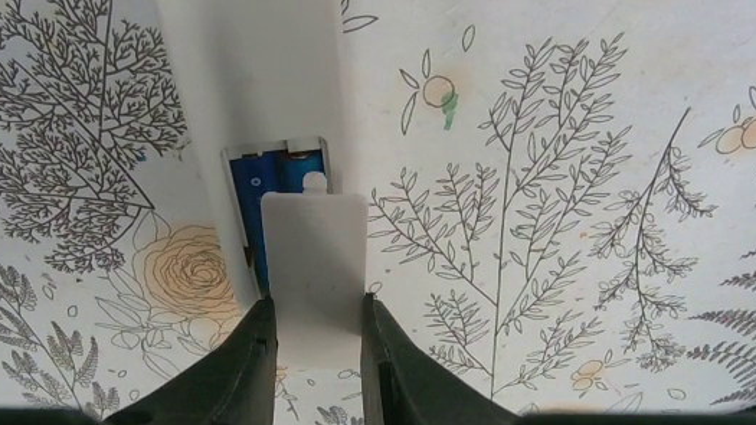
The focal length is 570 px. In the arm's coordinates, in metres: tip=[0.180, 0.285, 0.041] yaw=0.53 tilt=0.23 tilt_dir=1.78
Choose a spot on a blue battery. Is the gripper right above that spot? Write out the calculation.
Blue battery: at (254, 172)
Spot straight below the gripper: (320, 309)
Gap right in the image ≈ -0.015 m
Gap up in the image ≈ 0.040 m
Image right, in the arm's axes = (cos(yaw), sin(yaw)) = (cos(0.53), sin(0.53)) = (0.863, 0.506)
Image up, in the arm's axes = (-sin(yaw), cos(yaw)) = (-0.506, 0.863)
Move = gap right · image right + gap up · image up = -0.015 · (0.863, 0.506) + 0.040 · (-0.506, 0.863) = (-0.033, 0.027) m
Target = tip + move = (0.180, 0.285) + (-0.033, 0.027) = (0.147, 0.312) m
Distance to move = √((-0.033)² + 0.027²) = 0.043 m
Lined up (within 0.02 m)? 0.043 ≥ 0.02, so no
